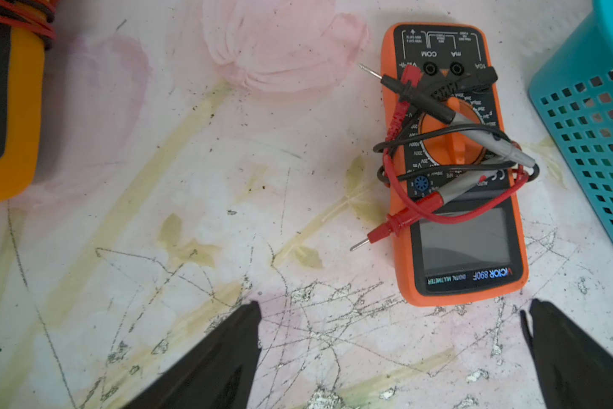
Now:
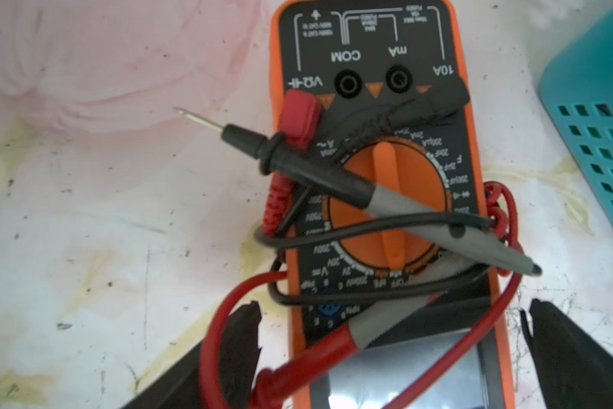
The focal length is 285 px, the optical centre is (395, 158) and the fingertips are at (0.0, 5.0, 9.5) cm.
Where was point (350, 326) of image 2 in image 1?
[438, 190]
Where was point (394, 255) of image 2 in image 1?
[459, 157]
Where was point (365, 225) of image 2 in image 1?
[450, 129]
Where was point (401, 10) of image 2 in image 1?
[457, 34]
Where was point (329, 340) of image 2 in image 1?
[424, 200]
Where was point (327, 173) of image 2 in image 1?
[432, 101]
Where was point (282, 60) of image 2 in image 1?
[395, 52]
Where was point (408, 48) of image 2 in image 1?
[461, 53]
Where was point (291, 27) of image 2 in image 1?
[400, 36]
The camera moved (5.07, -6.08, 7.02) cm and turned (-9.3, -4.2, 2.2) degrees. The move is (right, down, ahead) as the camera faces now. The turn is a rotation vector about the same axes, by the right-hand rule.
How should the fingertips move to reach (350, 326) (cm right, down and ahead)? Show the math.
Match in image 1: (438, 190)
Lens distortion: small
Without the rotation = (438, 190) rotated by (9.3, 4.2, -2.2) degrees = (460, 142)
Parallax in y = 142 - 326 = -184 px
Pixels from centre = 142 - 158 = -16 px
Depth = (focal length × move down - pixels from centre × move ahead) / parallax = (285 × (-6.08) - (-16) × 7.02) / (-184) = (-1732.8 - (-112.32)) / (-184) = -1620.48 / (-184) = 8.8 cm
Right of the camera ≈ -1.4 cm
Down from the camera ≈ 4.8 cm
Offset = (right, down, depth) - fingertips = (-1.4, 4.8, 8.8) - (0.0, 5.0, 9.5) = (-1.4, -0.2, -0.7) cm
Between the fingers? yes
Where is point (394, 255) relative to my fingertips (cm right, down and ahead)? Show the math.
Match in image 1: (459, 157)
Lens distortion: small
Without the rotation = (459, 157) rotated by (9.3, 4.2, -2.2) degrees = (482, 107)
Parallax in y = 107 - 255 = -148 px
Pixels from centre = 107 - 158 = -51 px
Depth = (focal length × move down - pixels from centre × move ahead) / parallax = (285 × (-6.08) - (-51) × 7.02) / (-148) = (-1732.8 - (-358.02)) / (-148) = -1374.78 / (-148) = 9.3 cm
Right of the camera ≈ -0.1 cm
Down from the camera ≈ 3.0 cm
Offset = (right, down, depth) - fingertips = (-0.1, 3.0, 9.3) - (0.0, 5.0, 9.5) = (-0.1, -2.0, -0.2) cm
Between the fingers? no
